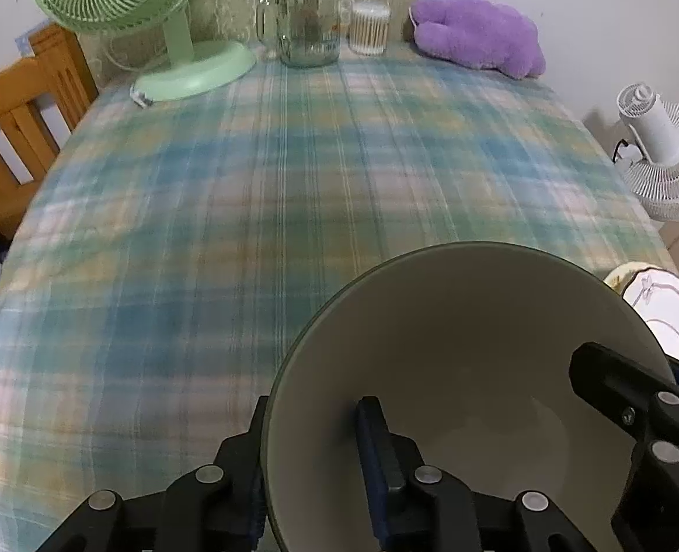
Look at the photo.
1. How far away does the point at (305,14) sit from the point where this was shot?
35.5cm
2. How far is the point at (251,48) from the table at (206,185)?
32.9cm
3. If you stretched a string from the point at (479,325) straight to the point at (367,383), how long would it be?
4.7cm
